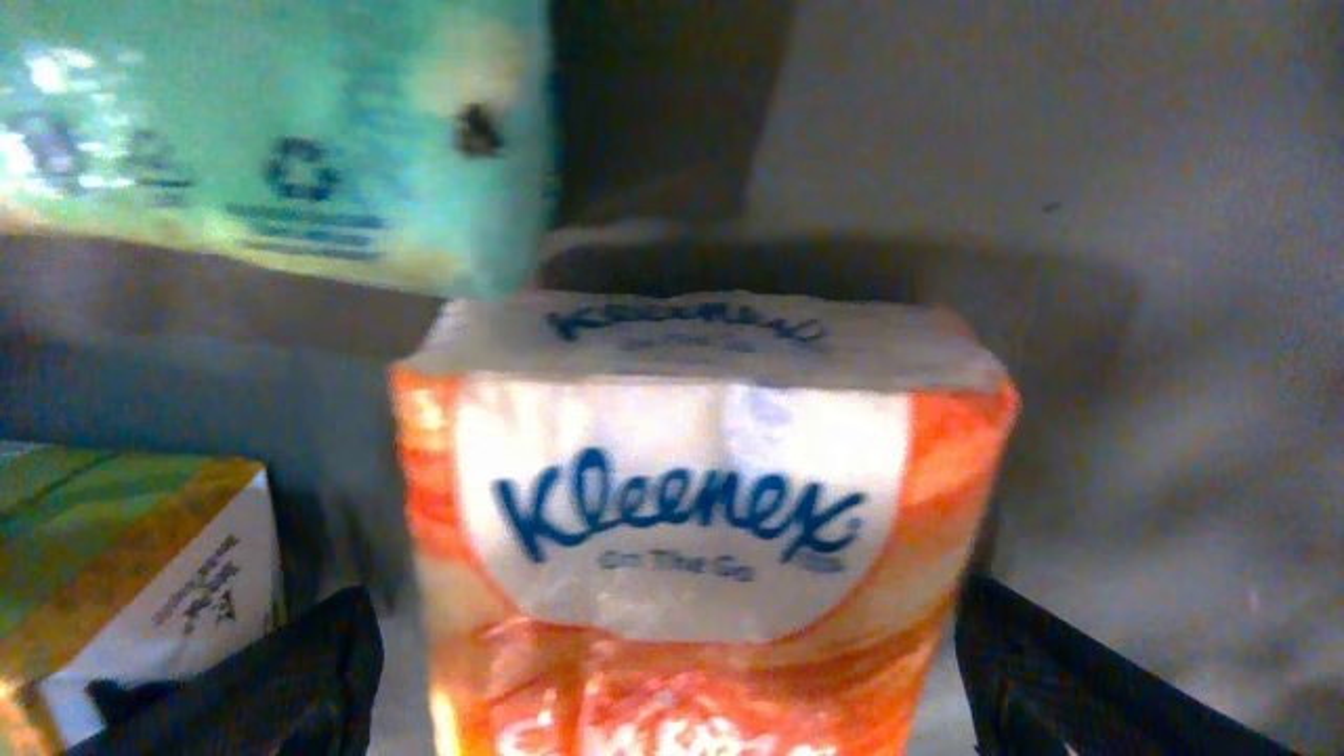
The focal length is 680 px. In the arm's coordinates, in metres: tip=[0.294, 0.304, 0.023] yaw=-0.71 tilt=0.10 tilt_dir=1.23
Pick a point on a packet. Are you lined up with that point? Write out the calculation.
Packet: at (698, 463)
Where the gripper would land: (666, 621)
Gap right in the image ~ 0.004 m
Gap up in the image ~ 0.035 m
Image right, in the arm's axes = (cos(yaw), sin(yaw)) = (cos(-0.71), sin(-0.71)) = (0.758, -0.652)
Image up, in the arm's axes = (-sin(yaw), cos(yaw)) = (0.652, 0.758)
Move = gap right * image right + gap up * image up = 0.004 * (0.758, -0.652) + 0.035 * (0.652, 0.758) = (0.026, 0.024) m
Target = tip + move = (0.294, 0.304) + (0.026, 0.024) = (0.320, 0.328) m
Distance to move = sqrt(0.026**2 + 0.024**2) = 0.035 m
Lined up (within 0.02 m)? 0.035 >= 0.02, so no
